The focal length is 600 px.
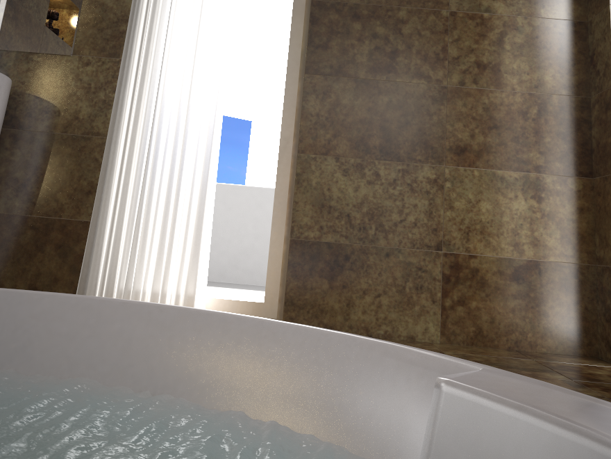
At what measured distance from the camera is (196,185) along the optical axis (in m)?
2.56

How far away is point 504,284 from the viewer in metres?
2.57

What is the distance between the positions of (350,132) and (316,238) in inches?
18.5

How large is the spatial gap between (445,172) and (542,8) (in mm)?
895

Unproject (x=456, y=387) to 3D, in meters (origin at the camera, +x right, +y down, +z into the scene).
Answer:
(0.17, 0.17, 0.74)

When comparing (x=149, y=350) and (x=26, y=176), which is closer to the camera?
(x=149, y=350)

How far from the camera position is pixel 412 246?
2.58 m

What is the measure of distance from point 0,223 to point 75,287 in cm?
42

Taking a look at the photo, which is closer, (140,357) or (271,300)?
(140,357)

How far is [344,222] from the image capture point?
258 cm

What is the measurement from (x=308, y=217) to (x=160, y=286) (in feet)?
2.16

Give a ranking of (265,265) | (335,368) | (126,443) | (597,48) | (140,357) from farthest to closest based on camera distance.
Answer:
(265,265), (597,48), (140,357), (335,368), (126,443)

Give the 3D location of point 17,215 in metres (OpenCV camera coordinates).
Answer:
(-1.21, -0.06, 2.58)

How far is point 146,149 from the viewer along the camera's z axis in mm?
2575

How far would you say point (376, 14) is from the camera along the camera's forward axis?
2.60 meters

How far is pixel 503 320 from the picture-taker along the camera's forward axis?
257cm

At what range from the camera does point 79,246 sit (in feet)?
8.46

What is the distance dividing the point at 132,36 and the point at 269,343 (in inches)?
75.5

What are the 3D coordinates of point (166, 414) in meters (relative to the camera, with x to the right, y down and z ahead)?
(-0.21, 0.27, 1.00)

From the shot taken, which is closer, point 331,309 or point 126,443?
point 126,443

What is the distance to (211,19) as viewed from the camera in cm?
259

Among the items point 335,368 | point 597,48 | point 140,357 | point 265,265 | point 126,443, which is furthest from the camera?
point 265,265

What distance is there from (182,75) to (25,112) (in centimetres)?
71
